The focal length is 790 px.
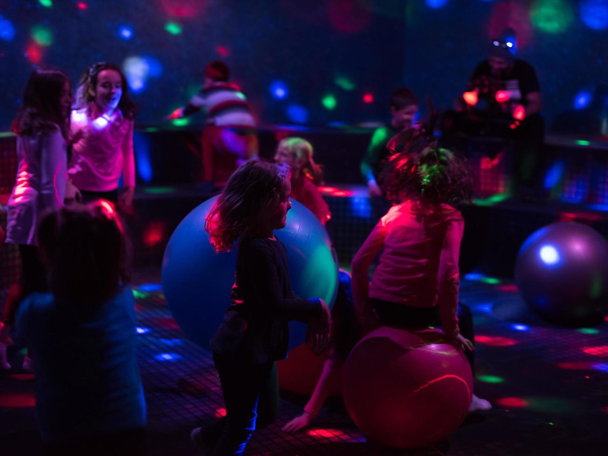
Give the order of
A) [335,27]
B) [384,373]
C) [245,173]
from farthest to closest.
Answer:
[335,27] > [384,373] > [245,173]

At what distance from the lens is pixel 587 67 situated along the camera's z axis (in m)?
8.45

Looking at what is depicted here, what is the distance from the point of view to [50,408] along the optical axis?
225cm

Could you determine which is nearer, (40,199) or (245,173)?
(245,173)

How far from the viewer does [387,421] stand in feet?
11.2

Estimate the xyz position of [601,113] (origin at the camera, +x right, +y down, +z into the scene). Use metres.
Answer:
(3.13, -1.21, 8.39)

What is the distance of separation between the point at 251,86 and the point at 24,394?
5814 mm

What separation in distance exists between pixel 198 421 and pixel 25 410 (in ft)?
2.87

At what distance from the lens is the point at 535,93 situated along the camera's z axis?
721 centimetres

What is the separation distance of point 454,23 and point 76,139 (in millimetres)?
5881

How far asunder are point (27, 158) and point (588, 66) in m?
6.27

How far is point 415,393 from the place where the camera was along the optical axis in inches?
132

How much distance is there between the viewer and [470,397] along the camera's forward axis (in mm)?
3512

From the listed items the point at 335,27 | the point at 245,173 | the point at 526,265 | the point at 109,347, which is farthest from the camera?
the point at 335,27

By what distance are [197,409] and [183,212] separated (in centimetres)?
343

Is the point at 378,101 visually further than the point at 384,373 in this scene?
Yes

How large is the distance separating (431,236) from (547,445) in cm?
110

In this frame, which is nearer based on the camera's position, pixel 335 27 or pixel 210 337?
pixel 210 337

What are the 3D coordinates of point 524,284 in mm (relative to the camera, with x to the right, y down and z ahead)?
(1576, 401, 5694)

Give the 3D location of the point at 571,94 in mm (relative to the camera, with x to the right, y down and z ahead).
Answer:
(2887, -1446, 8620)

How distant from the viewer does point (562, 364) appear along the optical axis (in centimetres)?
484

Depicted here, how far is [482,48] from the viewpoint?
9292mm

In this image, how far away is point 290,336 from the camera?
3601mm
